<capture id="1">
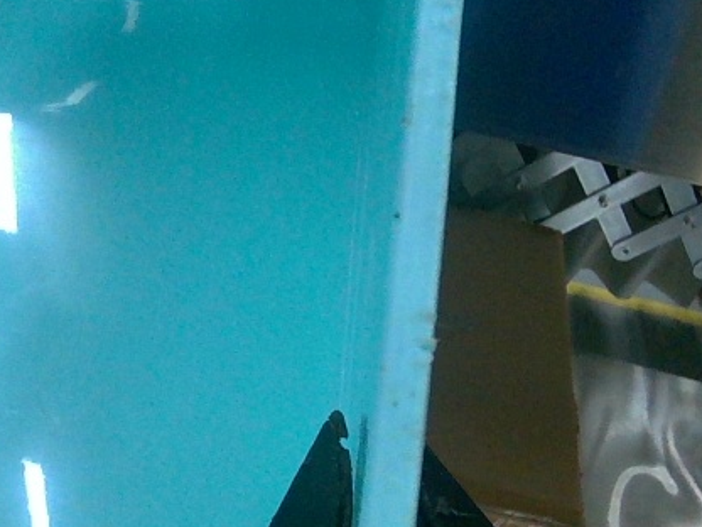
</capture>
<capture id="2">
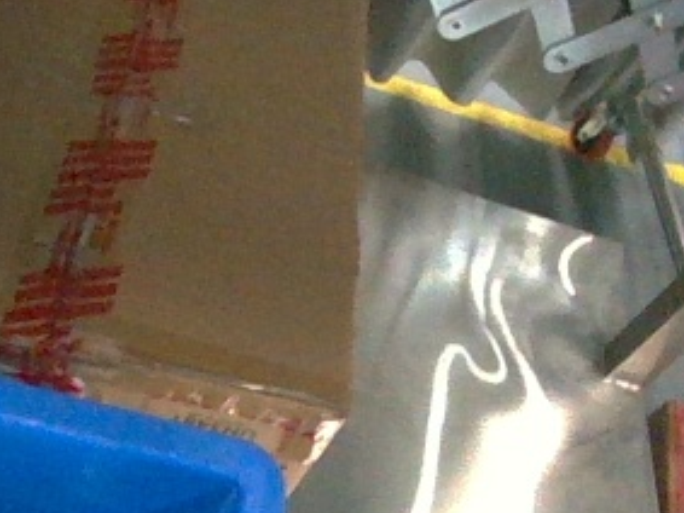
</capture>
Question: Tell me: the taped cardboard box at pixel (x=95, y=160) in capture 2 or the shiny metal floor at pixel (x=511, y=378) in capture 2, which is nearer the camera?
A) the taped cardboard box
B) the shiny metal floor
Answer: A

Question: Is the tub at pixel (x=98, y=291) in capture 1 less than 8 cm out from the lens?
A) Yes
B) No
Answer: B

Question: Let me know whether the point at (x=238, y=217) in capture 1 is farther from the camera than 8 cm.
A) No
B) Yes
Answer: B

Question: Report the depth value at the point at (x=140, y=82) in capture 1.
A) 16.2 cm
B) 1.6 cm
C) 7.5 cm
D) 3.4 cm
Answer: A

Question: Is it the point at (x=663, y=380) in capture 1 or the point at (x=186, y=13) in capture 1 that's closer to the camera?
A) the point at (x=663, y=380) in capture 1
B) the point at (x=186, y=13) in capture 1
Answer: B

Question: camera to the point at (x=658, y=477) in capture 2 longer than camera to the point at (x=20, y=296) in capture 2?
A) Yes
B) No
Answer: A

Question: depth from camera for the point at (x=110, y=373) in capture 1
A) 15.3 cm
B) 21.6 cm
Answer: A

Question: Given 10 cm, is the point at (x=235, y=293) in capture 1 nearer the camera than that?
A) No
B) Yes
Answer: A

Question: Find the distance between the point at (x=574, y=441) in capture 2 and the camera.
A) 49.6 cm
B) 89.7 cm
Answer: B

